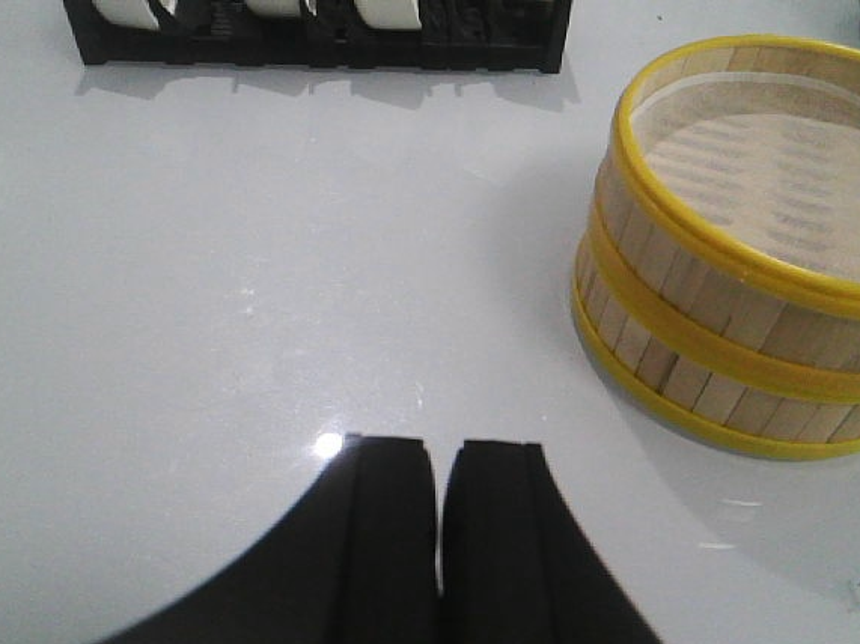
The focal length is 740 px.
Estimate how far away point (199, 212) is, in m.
0.509
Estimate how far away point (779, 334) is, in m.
0.341
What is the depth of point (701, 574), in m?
0.361
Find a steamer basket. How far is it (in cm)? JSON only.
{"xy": [749, 274], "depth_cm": 32.8}
